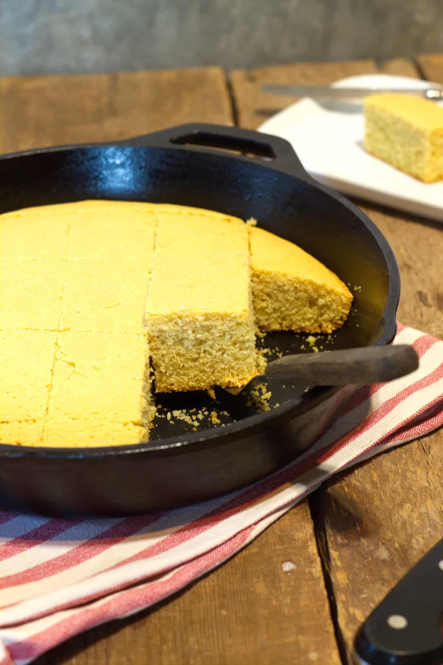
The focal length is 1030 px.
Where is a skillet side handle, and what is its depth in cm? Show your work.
Pixel: (229, 143)
Opposite edges: (120, 141), (298, 158)
Span in the image = √((298 − 120)² + (158 − 141)²) = 179 px
Actual span ≈ 11.5 cm
Distance = focal length × actual span ÷ span in the image = 1030 × 11.5 ÷ 179 = 66.2 cm
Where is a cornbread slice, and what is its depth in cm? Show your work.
Pixel: (199, 303)
Opposite edges: (199, 215), (201, 388)
Span in the image = √((201 − 199)² + (388 − 215)²) = 173 px
Actual span ≈ 10.0 cm
Distance = focal length × actual span ÷ span in the image = 1030 × 10.0 ÷ 173 = 59.5 cm
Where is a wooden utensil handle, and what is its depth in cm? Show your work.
Pixel: (346, 366)
Opposite edges: (265, 371), (417, 360)
Span in the image = √((417 − 265)² + (371 − 360)²) = 152 px
Actual span ≈ 6.8 cm
Distance = focal length × actual span ÷ span in the image = 1030 × 6.8 ÷ 152 = 46.1 cm
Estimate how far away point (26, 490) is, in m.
0.486
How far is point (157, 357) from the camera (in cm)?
59.0
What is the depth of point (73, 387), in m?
0.537
